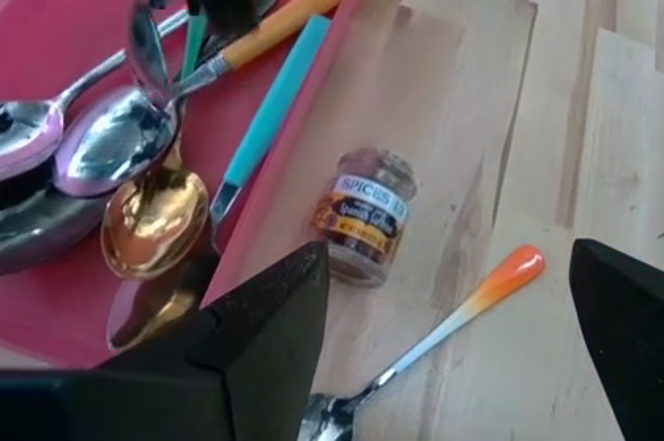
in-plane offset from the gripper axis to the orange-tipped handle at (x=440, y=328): Right: 0.6 centimetres, then down: 9.6 centimetres
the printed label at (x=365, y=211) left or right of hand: Left
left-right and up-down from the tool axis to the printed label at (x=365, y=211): Left: 2.7 centimetres, then down: 3.4 centimetres
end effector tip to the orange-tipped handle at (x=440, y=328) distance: 14.1 centimetres
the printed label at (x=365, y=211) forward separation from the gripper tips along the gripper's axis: 10.0 centimetres
